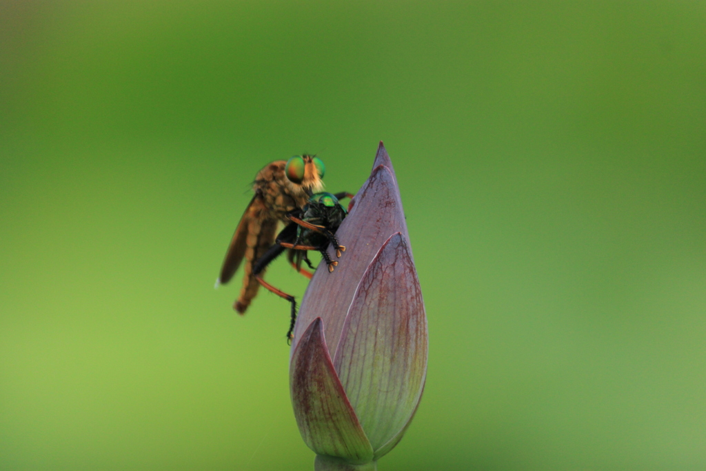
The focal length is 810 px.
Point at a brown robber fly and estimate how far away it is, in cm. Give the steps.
Pixel: (265, 218)
Opposite edges: (233, 307), (305, 154)
Size in the image = √((305 − 233)² + (307 − 154)²) = 169 px
True size ≈ 2.3 cm
Depth = focal length × true size / size in the image = 810 × 2.3 / 169 = 11.0 cm
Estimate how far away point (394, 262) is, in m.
0.078
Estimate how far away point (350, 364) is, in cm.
7.6
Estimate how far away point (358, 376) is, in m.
0.076
